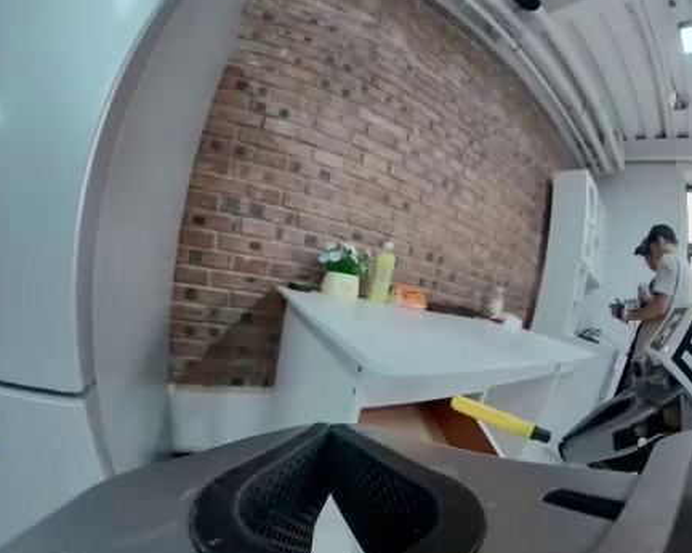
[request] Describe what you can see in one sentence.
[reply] My gripper is in front of a white table against a brick wall, with a potted plant and a yellow bottle on top, a robot arm with a yellow-tipped tool at the right, and a person wearing a cap in the background.
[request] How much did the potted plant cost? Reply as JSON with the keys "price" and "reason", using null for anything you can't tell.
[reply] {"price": null, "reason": "The photo doesn't show what the plant cost."}
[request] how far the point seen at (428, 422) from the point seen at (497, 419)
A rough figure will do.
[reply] 0.33 m
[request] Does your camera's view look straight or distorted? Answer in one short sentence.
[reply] It looks distorted, with straight edges bending in a wide-angle, fisheye way.
